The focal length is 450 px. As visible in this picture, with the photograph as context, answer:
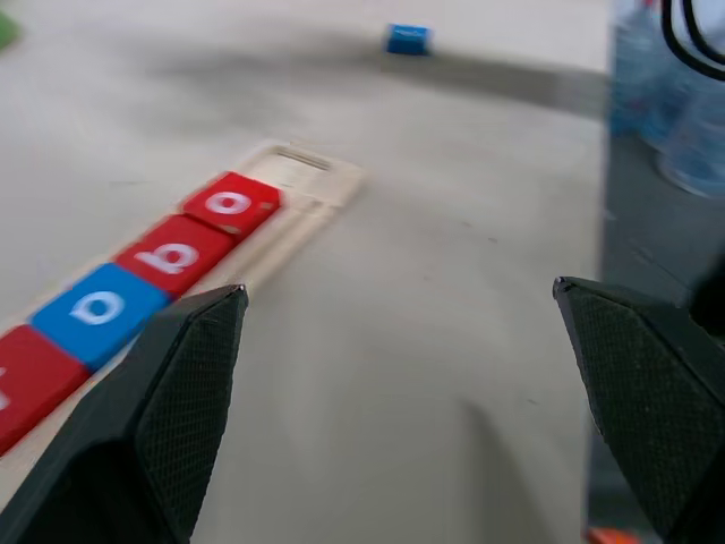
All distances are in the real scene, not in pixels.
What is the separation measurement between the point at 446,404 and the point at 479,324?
33 millimetres

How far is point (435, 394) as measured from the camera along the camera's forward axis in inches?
5.13

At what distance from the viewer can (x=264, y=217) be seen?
17.7 cm

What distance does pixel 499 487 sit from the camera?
0.368 ft

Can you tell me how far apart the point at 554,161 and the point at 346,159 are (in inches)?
4.20

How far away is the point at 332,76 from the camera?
0.935 feet

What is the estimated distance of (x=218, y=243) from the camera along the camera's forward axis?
162 mm

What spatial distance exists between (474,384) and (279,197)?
0.105m

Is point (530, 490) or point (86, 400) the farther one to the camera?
point (530, 490)

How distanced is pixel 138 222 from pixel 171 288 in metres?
0.056

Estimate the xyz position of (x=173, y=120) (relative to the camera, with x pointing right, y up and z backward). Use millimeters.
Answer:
(-103, 83, -240)

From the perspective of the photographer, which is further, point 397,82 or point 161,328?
point 397,82

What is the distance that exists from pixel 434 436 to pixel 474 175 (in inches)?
5.30

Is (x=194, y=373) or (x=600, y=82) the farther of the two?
(x=600, y=82)

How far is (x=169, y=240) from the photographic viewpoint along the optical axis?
0.529 ft

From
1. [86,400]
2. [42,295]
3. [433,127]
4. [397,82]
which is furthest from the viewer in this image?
[397,82]

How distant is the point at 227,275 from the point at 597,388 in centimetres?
12.0

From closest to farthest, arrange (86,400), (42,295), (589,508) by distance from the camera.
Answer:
(86,400)
(589,508)
(42,295)

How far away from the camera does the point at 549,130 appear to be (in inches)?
9.81

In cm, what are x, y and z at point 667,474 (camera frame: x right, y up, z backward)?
(4.6, -3.1, -6.6)

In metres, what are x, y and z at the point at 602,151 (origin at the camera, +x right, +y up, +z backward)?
(0.129, 0.065, -0.236)

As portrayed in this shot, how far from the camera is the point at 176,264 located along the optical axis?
0.153m

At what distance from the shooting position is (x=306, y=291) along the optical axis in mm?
160
